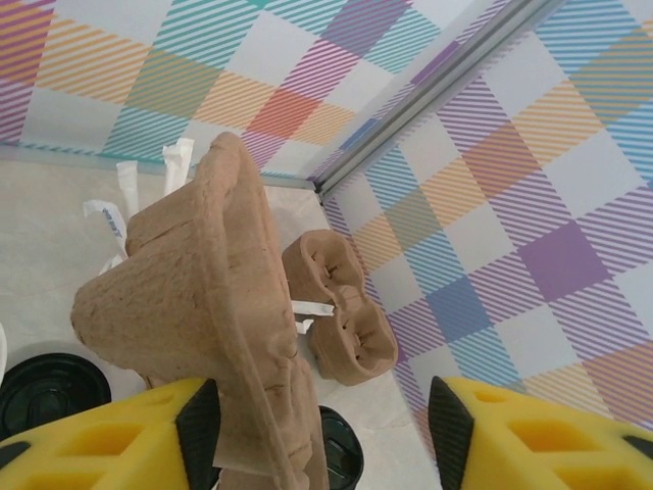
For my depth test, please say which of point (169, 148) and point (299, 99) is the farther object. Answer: Of point (169, 148) and point (299, 99), the more distant from the viewpoint is point (299, 99).
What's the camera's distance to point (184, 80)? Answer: Looking through the camera, point (184, 80) is about 46.8 centimetres away.
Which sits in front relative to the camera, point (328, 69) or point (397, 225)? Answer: Of point (328, 69) and point (397, 225), the one in front from the camera's view is point (328, 69).
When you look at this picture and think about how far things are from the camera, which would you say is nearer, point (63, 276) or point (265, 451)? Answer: From the camera's viewpoint, the closer of point (63, 276) and point (265, 451) is point (265, 451).
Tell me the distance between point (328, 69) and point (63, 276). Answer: distance from point (328, 69) to point (63, 276) is roughly 41.2 centimetres
